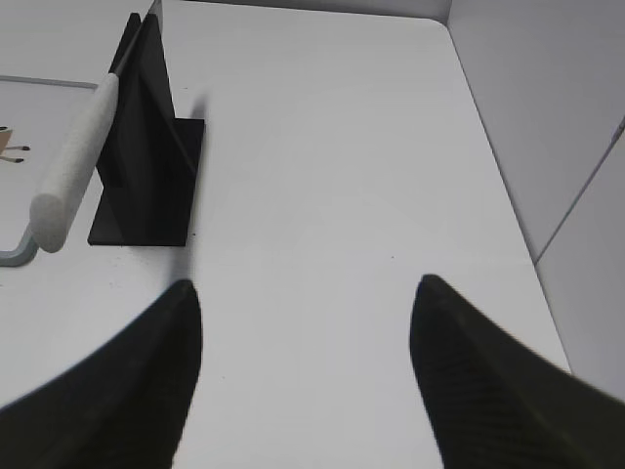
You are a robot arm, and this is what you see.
<question>The black stand located at column 148, row 161 gets reached by a sideways scan starting at the image centre if the scan goes which way, left or right?</question>
<answer>Left</answer>
<question>To grab the handle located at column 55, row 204, should the gripper head right or left in the camera's view?</question>
<answer>Left</answer>
<question>Compared with the spot now at the image centre, does the handle slip out of the picture later or earlier when the camera turns right?</question>
<answer>Earlier</answer>
